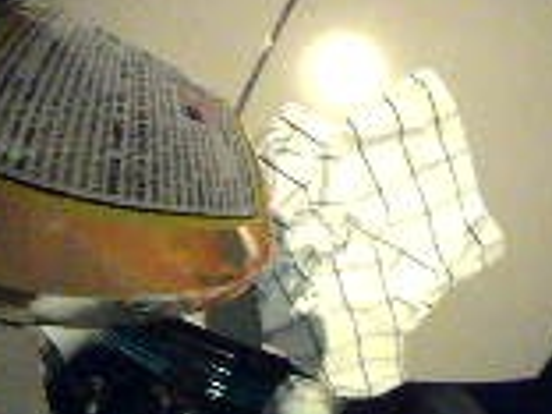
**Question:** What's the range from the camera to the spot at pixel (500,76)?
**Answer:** 276 millimeters

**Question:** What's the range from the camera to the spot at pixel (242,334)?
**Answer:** 384 millimeters

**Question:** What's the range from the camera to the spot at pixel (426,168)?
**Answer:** 310 millimeters

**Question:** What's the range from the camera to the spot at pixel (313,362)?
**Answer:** 332 millimeters

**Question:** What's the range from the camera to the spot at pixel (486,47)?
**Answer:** 269 millimeters

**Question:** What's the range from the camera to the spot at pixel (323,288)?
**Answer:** 321 millimeters

